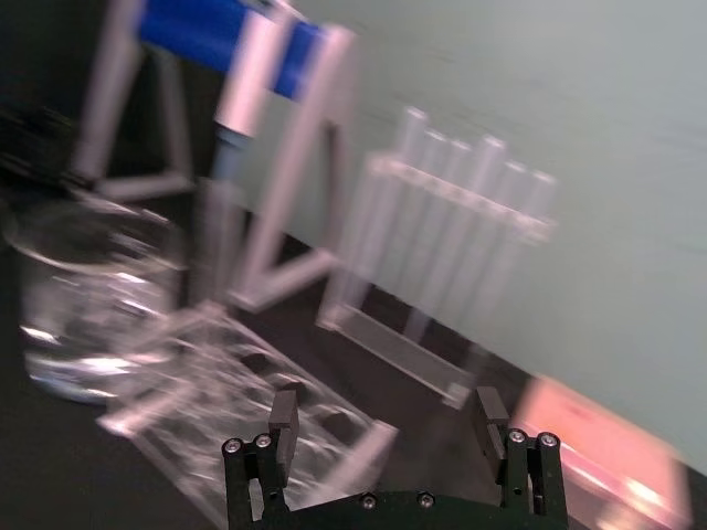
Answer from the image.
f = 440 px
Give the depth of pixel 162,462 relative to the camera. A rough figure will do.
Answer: 11 inches
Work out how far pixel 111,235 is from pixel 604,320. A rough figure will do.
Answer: 28 inches
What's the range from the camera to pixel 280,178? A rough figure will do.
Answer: 16 inches
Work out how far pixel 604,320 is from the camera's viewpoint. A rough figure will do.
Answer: 27 inches
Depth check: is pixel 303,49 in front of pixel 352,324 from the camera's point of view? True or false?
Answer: true
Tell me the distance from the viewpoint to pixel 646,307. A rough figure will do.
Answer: 26 inches
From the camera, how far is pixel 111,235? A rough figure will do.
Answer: 13 inches
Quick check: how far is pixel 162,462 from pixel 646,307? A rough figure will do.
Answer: 27 inches
